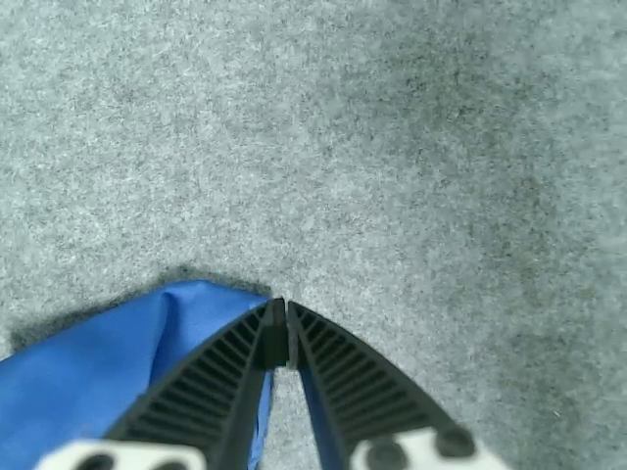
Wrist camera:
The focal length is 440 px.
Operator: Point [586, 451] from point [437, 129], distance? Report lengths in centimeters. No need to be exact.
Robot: 19
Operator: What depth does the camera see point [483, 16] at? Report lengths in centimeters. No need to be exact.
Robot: 22
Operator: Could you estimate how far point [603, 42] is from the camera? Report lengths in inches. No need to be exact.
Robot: 8
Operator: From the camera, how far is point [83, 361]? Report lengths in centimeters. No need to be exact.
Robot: 22
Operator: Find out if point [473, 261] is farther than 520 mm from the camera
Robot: No.
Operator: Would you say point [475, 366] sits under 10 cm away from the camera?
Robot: No.
